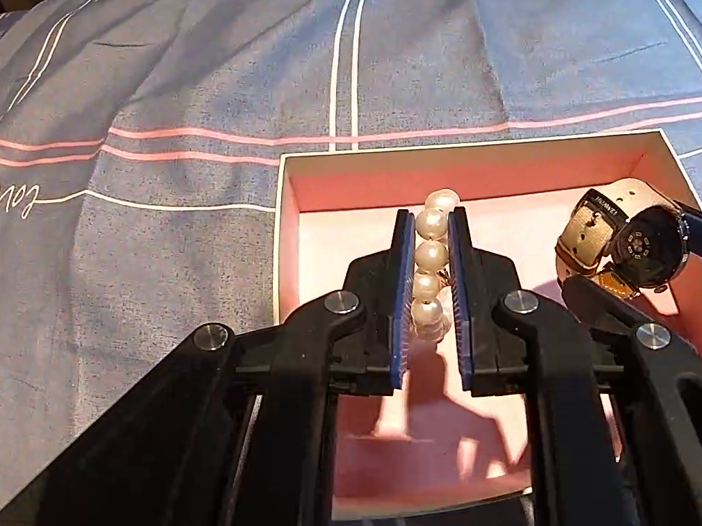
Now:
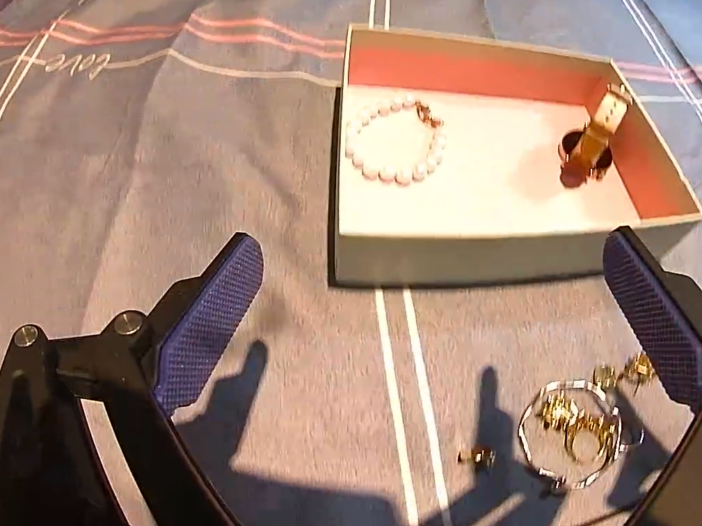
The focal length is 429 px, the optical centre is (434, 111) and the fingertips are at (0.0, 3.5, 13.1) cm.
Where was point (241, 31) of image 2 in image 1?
[167, 146]
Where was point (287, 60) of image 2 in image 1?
[226, 180]
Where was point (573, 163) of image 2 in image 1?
[614, 281]
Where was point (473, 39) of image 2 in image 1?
[460, 142]
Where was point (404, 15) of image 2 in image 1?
[378, 74]
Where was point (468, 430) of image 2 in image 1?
out of view
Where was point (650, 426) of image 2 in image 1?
out of view
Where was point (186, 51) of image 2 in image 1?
[107, 184]
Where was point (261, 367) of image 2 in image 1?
out of view
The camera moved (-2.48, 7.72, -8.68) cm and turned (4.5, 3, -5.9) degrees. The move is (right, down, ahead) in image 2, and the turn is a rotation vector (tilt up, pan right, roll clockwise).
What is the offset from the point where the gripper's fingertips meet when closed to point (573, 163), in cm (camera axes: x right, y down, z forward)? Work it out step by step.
Match in image 1: (614, 281)
Lens distortion: too large to triangulate
Estimated depth ≈ 26.7 cm
Right of the camera ≈ 9.1 cm
Down from the camera ≈ 3.4 cm
Offset = (right, down, depth) − fingertips = (9.1, 3.4, 26.7) − (0.0, 3.5, 13.1) = (9.1, -0.1, 13.6) cm
Between the fingers? no
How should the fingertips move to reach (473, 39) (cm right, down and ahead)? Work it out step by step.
Match in image 1: (460, 142)
Lens distortion: small
Without the rotation = (460, 142) rotated by (-4.5, -3, 5.9) degrees = (433, 177)
Parallax in y = 177 − 39 = 138 px
Pixels from centre = 177 − 111 = 66 px
Depth = (focal length × move down − pixels from centre × move ahead) ÷ parallax = (429 × 7.72 − 66 × (-8.68)) ÷ 138 = (3311.88 − (-572.88)) ÷ 138 = 3884.76 ÷ 138 = 28.2 cm
Right of the camera = (x − centre x) × depth ÷ focal length = (473 − 434) × 28.2 ÷ 429 = 2.6 cm
Down from the camera = (y − centre y) × depth ÷ focal length = (39 − 111) × 28.2 ÷ 429 = -4.7 cm
Offset = (right, down, depth) − fingertips = (2.6, -4.7, 28.2) − (0.0, 3.5, 13.1) = (2.6, -8.2, 15.1) cm
Between the fingers? no
